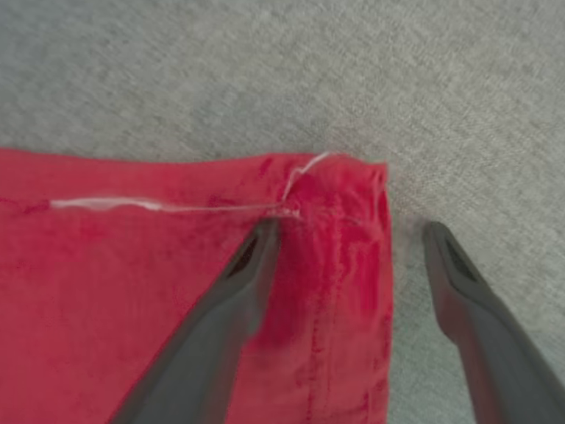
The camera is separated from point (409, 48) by 94 millimetres.
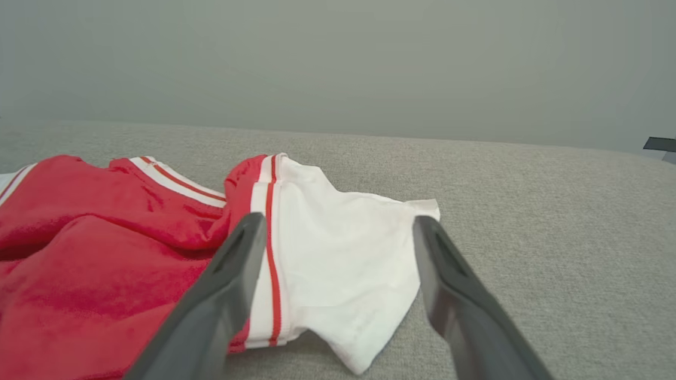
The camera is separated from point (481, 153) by 348 millimetres.
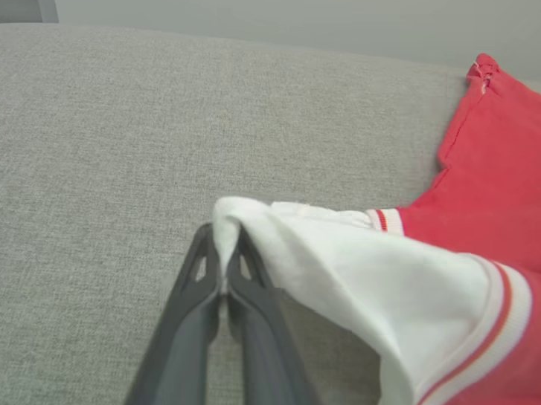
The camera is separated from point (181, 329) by 66 millimetres.
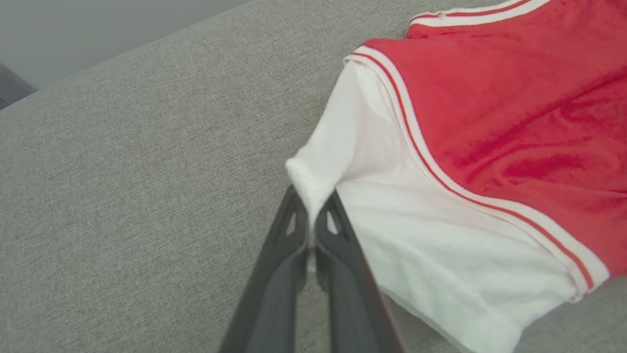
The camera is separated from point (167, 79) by 233 millimetres.
